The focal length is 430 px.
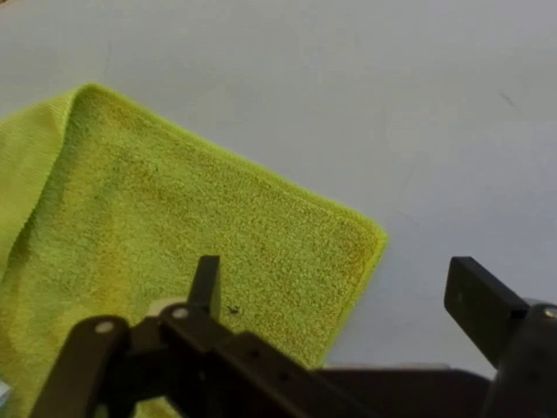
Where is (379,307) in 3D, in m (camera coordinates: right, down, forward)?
(0.054, 0.054, 0.233)

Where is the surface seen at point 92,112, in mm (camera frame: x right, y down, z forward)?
(-106, -55, 237)

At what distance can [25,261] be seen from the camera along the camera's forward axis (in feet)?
0.794

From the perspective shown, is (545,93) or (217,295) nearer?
(217,295)

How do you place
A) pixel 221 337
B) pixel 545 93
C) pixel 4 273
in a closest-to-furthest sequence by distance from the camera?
pixel 221 337, pixel 545 93, pixel 4 273

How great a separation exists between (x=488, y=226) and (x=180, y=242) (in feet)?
0.538

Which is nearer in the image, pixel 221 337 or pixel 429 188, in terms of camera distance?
pixel 221 337

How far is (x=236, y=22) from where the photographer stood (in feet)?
0.746

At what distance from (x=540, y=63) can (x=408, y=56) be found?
0.064 m

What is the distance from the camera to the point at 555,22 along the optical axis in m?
0.218

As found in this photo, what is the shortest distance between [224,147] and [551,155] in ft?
0.548

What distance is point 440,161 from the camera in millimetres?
226

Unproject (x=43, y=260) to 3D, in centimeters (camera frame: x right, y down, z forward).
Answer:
(-13.6, 3.0, 24.0)

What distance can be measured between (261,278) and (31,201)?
0.450 feet

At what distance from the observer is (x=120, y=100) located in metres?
0.234

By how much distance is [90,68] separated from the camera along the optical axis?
23.5 cm

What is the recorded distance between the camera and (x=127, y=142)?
0.234m

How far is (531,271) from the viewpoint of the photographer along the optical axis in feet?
0.746

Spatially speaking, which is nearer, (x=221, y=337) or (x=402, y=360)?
(x=221, y=337)

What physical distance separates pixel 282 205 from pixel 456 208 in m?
0.090

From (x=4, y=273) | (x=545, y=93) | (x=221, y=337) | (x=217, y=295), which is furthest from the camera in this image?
(x=4, y=273)

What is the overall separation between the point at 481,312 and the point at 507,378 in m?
0.058

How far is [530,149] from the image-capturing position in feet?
0.732
